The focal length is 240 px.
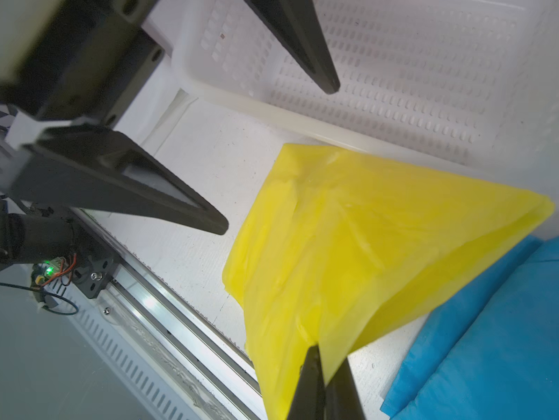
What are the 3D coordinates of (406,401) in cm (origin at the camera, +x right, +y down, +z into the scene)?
(12.7, 17.8, 22.0)

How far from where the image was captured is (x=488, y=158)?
23.4 cm

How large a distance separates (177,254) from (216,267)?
0.061 m

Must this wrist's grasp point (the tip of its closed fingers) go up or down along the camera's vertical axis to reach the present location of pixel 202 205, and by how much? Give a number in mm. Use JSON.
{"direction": "up", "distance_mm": 55}

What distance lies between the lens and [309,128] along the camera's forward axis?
18.3 cm

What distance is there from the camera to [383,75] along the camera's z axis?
27.7cm

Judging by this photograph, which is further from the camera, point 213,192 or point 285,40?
point 213,192

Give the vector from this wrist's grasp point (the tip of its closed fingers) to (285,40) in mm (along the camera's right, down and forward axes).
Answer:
(-10, -129, 23)

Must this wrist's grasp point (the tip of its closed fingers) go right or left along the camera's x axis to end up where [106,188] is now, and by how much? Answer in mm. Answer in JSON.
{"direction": "left", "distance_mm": 83}

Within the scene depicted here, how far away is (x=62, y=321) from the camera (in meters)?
0.370

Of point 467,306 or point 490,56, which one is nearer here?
point 467,306

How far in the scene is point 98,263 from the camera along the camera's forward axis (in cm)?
35.5

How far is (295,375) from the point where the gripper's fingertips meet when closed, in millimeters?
12

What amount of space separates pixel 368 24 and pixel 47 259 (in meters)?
0.518

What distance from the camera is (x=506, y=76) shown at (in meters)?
0.239

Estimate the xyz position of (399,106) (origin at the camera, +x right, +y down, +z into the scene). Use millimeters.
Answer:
(142, -113, 267)

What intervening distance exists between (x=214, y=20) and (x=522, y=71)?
1.083 ft

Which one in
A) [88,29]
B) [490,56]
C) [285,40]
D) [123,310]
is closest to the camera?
[88,29]

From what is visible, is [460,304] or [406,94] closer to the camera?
[460,304]

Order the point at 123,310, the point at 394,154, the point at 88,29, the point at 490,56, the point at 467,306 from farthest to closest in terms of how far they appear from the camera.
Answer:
the point at 123,310 > the point at 490,56 > the point at 467,306 > the point at 394,154 > the point at 88,29

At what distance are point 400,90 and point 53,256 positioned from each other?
0.502m

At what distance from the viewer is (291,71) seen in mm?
310

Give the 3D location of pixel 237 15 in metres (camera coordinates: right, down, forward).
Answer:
(-0.045, -0.197, 0.265)

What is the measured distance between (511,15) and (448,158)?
0.167m

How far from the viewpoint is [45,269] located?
0.366m

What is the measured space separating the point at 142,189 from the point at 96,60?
48 millimetres

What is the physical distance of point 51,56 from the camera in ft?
0.295
